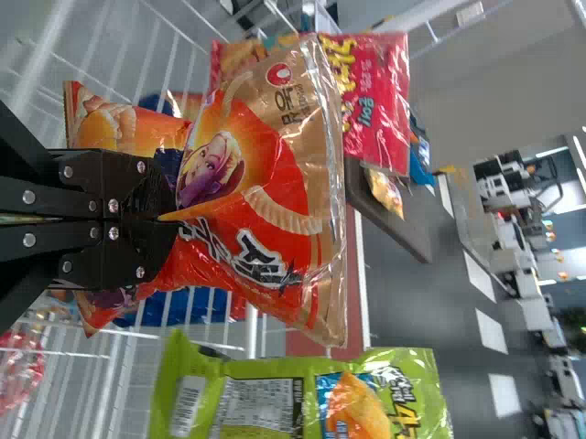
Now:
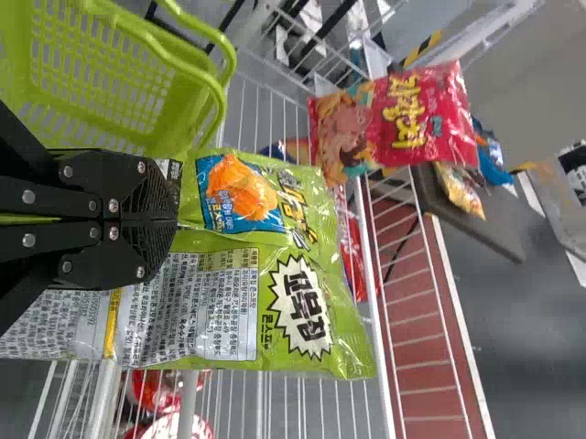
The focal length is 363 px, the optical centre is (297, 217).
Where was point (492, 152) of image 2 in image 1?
[421, 151]
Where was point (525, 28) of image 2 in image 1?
[472, 33]
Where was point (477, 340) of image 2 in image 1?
[376, 328]
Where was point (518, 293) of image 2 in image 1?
[419, 286]
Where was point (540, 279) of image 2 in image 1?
[440, 274]
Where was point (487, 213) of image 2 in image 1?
[406, 212]
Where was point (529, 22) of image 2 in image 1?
[477, 27]
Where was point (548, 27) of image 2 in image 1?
[492, 38]
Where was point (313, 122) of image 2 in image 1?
[213, 73]
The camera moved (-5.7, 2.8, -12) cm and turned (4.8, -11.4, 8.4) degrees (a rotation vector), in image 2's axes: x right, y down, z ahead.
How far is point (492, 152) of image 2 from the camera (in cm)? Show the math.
Match in image 1: (421, 151)
Lens distortion: small
Without the rotation = (421, 151) rotated by (-4.8, 11.4, -8.4) degrees = (496, 153)
Disparity in x = 496 − 492 = 4 px, too small to triangulate
Estimated depth ≈ 160.6 cm
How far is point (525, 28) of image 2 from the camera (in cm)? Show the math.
Match in image 1: (472, 33)
Lens distortion: small
Without the rotation = (472, 33) rotated by (-4.8, 11.4, -8.4) degrees = (531, 21)
Disparity in y = 21 − 28 = -7 px, too small to triangulate
Estimated depth ≈ 165.2 cm
